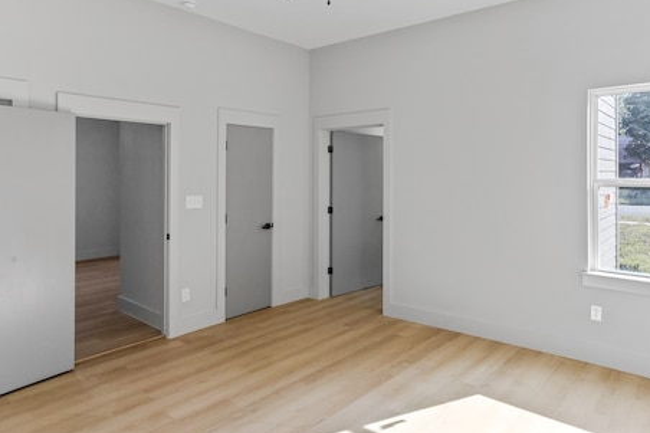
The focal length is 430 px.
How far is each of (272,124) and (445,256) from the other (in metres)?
2.52

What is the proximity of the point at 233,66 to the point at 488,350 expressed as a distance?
3.88 meters

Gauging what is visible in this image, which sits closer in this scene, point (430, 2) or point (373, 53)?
point (430, 2)

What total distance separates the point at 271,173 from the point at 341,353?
2.30 m

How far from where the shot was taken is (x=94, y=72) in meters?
3.80

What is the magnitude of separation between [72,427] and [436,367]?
2.54 metres

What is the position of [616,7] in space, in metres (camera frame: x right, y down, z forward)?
(2.32, -1.66, 3.10)

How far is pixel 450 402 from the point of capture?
119 inches

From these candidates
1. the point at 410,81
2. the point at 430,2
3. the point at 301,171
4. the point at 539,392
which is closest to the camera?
the point at 539,392

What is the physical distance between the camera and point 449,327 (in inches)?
173

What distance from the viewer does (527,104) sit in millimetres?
3653

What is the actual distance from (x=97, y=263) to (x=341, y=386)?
647cm

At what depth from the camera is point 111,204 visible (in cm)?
903

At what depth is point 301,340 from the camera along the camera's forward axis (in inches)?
169

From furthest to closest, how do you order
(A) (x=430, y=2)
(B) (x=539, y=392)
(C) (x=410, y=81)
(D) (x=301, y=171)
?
(D) (x=301, y=171)
(C) (x=410, y=81)
(A) (x=430, y=2)
(B) (x=539, y=392)

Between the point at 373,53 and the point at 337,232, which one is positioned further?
the point at 337,232

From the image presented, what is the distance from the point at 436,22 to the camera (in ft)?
13.8

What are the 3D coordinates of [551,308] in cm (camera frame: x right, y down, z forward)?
(198, 80, 366)

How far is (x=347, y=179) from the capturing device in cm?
576

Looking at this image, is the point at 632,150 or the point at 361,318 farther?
the point at 361,318

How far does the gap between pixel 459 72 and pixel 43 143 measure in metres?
3.60

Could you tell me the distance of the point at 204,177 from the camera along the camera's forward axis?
15.1 ft

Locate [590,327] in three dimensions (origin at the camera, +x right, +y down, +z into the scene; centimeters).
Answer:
(220, 91, 345)
